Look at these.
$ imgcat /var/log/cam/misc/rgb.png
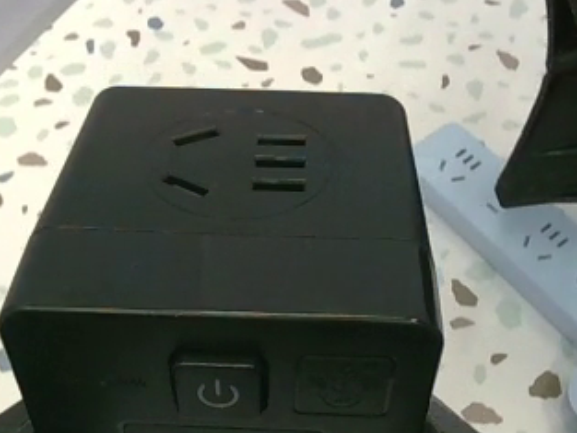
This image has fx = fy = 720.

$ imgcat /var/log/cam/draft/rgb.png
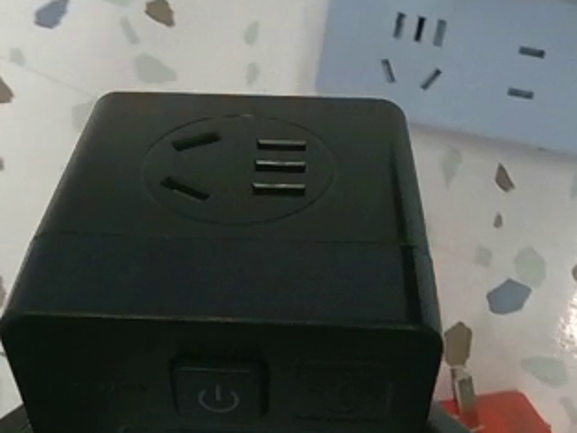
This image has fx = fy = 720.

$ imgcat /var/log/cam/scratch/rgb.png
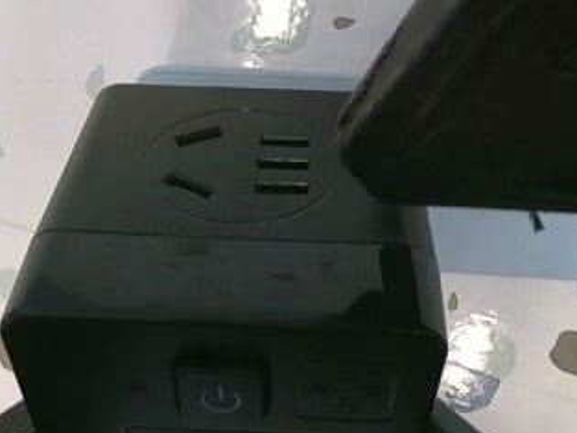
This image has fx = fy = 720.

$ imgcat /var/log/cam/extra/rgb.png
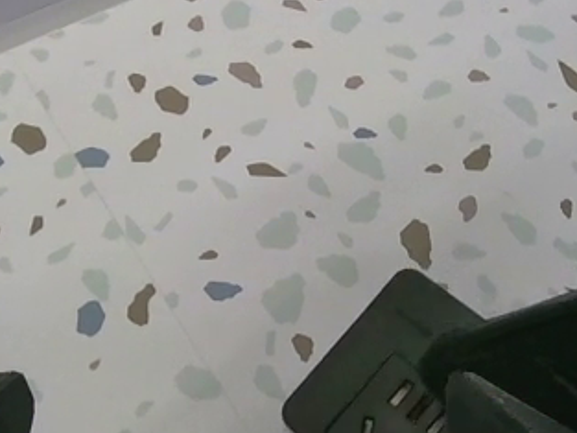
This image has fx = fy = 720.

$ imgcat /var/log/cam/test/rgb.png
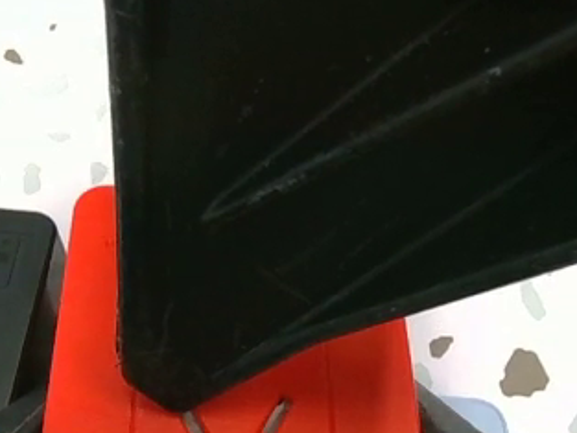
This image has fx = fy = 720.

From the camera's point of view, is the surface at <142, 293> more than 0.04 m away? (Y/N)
Y

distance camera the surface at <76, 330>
It's about 0.116 m away.

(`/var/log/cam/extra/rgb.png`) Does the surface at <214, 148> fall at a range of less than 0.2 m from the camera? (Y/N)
N

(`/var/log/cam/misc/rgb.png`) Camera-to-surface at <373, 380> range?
I'd estimate 0.095 m.

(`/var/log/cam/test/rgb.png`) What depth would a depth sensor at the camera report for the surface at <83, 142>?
About 0.271 m from the camera.

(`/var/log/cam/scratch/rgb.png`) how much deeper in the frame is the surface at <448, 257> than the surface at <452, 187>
Approximately 0.089 m.

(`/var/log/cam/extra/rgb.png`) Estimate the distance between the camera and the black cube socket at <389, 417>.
Around 0.199 m.

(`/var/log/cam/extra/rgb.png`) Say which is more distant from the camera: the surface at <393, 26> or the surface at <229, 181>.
The more distant is the surface at <393, 26>.

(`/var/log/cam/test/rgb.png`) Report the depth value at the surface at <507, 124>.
Its depth is about 0.075 m.

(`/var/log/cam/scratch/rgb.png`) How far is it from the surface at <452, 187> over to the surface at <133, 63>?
Straight line: 0.128 m.

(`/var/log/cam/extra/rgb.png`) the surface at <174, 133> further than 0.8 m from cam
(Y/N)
N

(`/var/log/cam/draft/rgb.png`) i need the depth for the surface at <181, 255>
Roughly 0.098 m.

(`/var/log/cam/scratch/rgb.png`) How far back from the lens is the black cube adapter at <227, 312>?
Somewhere near 0.090 m.

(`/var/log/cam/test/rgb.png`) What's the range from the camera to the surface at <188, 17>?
0.070 m, roughly.

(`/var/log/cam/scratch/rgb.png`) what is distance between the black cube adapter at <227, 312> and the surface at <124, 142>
About 0.043 m, straight-line.

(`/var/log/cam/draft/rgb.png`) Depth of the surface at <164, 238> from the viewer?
About 0.100 m.

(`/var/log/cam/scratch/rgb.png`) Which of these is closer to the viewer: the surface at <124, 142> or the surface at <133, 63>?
The surface at <124, 142>.

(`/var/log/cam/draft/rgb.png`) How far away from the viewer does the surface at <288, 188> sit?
0.110 m.

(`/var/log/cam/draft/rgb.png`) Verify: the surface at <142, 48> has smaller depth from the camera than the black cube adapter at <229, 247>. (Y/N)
N

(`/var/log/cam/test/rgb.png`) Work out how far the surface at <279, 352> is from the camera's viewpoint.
It's roughly 0.098 m from the lens.

